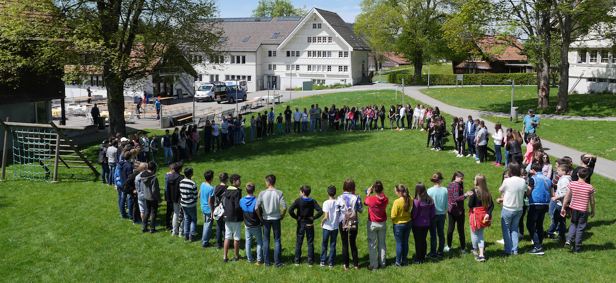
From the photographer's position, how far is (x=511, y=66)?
216ft

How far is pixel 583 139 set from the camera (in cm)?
2017

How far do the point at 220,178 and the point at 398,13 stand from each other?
165ft

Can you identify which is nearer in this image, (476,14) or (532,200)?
(532,200)

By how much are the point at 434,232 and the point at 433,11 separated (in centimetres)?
4954

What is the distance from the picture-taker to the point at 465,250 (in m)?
8.71

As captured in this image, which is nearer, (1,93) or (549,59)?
(1,93)

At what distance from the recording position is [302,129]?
25.7 metres

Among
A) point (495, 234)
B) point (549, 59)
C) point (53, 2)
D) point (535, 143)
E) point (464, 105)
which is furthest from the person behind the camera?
point (464, 105)

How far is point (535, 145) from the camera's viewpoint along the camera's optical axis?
12.1 m

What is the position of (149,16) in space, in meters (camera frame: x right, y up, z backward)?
(-7.61, 5.96, -21.19)

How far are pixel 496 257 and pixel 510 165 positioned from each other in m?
1.78

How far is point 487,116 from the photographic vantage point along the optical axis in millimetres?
27406

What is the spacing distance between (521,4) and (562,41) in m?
3.41

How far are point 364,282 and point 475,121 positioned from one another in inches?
462

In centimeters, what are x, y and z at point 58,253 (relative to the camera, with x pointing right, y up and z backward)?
(-513, -230, -910)

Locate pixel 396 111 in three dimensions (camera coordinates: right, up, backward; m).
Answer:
(4.96, 1.66, -24.77)

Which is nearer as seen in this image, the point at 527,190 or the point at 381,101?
the point at 527,190

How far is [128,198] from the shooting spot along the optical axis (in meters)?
11.1

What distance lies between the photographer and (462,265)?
26.7 ft

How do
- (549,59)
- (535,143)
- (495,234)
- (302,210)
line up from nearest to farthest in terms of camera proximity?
1. (302,210)
2. (495,234)
3. (535,143)
4. (549,59)

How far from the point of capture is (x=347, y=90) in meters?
51.1

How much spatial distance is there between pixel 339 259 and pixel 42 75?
21.1 m
